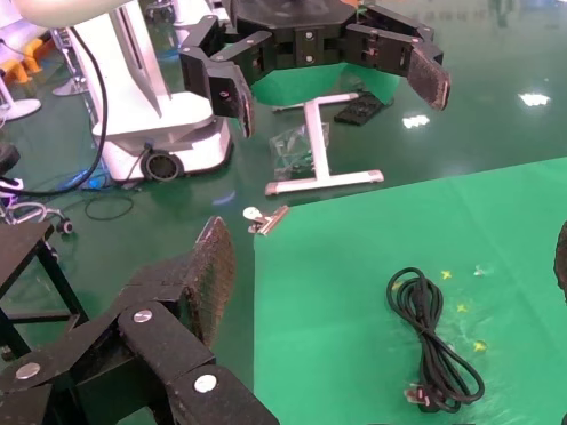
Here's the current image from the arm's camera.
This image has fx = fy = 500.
(1) Give the depth of the coil at 436,339 relative to the camera. Report lengths in inches. Just the number.
Solution: 20.9
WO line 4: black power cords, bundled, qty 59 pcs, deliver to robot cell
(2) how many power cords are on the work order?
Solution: The work order lists 59 pcs.
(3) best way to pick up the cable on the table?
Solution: Grip the bundle around its middle so the loops stay together.
(4) Guess how far the spot at pixel 287,314 is from the lens. Report lengths in inches. Just the number.
Solution: 25.2
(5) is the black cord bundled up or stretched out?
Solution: bundled up
(6) Depth of the spot at pixel 308,392 from the viewer, in inches? Just the number.
Solution: 21.2
(7) Has the spot at pixel 413,291 got more than 10 in of space between it and the camera? Reply YES or NO.
Solution: YES
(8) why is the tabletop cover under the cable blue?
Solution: It isn't blue, the cover is green.
